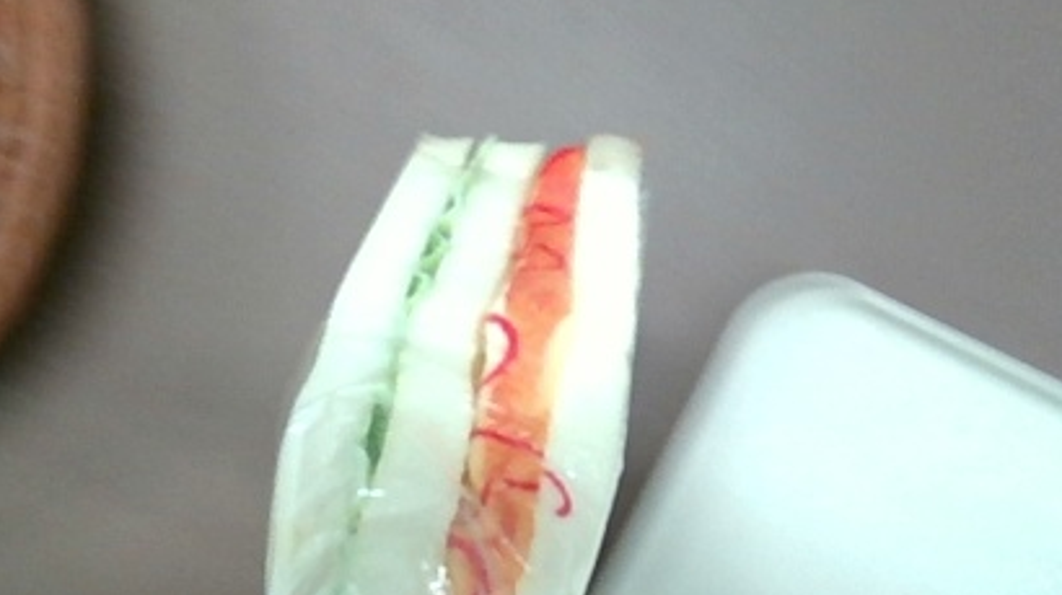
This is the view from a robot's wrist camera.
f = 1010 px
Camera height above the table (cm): 37.7
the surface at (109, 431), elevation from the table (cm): 0.0
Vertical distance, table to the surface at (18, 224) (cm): 5.5
